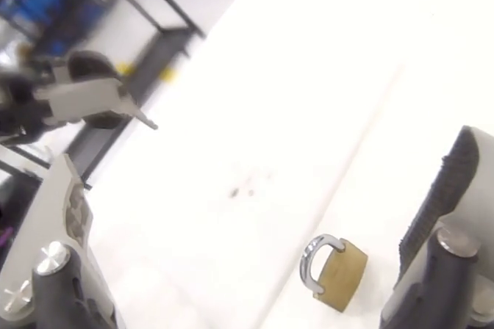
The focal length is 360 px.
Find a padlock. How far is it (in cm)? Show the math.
Pixel: (337, 272)
Edge pixels: (314, 298), (346, 240)
Size in the image = sqrt((346 - 314)**2 + (298 - 240)**2) = 66 px
Physical size ~ 4.5 cm
Depth = focal length * physical size / size in the image = 360 * 4.5 / 66 = 24.5 cm
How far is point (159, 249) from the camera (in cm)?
41.7
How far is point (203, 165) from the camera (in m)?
0.45
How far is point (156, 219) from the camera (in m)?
0.46
